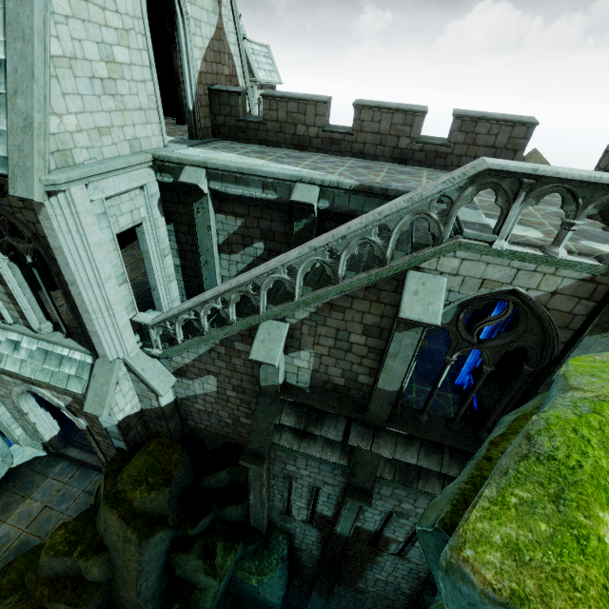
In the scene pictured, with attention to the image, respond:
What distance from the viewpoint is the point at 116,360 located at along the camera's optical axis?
9.35 metres

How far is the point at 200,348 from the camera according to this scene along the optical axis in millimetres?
9422

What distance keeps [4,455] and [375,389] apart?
615 inches

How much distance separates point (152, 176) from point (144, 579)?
12113mm

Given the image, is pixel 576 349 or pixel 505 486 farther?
pixel 576 349

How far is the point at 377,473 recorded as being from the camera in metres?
8.37

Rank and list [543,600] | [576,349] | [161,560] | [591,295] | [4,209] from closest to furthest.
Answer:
1. [543,600]
2. [591,295]
3. [576,349]
4. [4,209]
5. [161,560]

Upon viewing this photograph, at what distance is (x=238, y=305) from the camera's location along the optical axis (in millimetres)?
9078

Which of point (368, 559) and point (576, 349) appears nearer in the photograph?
point (576, 349)

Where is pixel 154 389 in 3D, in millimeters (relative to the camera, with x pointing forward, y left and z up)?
(10016, 4930, -2801)

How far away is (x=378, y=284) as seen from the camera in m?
6.55

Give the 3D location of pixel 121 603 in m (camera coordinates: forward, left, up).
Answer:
(9.50, 5.71, -9.34)

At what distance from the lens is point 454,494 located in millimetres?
3771

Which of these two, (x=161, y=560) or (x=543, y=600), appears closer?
(x=543, y=600)

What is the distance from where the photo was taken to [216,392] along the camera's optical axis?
1049cm

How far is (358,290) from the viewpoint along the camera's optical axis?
6.78 meters

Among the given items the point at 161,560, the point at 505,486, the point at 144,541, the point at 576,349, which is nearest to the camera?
the point at 505,486

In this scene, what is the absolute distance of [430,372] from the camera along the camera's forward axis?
11.3 metres

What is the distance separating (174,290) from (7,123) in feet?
20.4

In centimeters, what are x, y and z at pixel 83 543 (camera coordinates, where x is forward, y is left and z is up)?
(909, 661, -715)

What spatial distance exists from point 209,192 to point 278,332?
15.6ft

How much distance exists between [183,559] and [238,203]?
11.6m

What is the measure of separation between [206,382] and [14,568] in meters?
8.30
